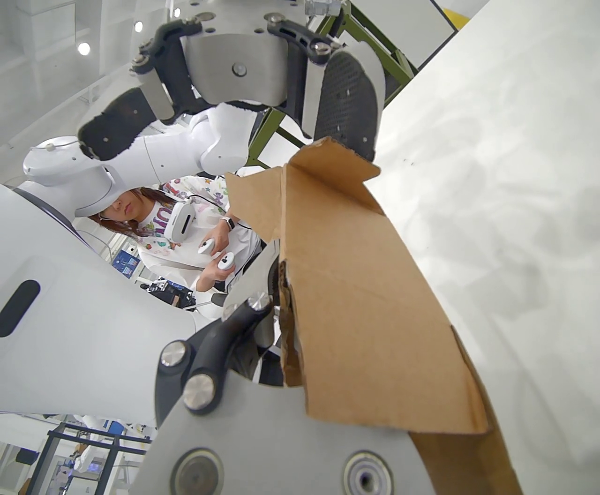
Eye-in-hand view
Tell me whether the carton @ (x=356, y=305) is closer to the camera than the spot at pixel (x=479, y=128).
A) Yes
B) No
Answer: A
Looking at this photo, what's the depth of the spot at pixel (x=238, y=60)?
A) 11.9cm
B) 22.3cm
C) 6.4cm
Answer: A
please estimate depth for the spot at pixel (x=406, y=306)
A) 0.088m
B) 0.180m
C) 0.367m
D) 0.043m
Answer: A
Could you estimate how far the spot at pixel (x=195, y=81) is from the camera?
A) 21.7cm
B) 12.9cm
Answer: B
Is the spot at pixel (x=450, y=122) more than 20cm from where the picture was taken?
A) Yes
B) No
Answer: A
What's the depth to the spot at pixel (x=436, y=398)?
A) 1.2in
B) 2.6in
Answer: B
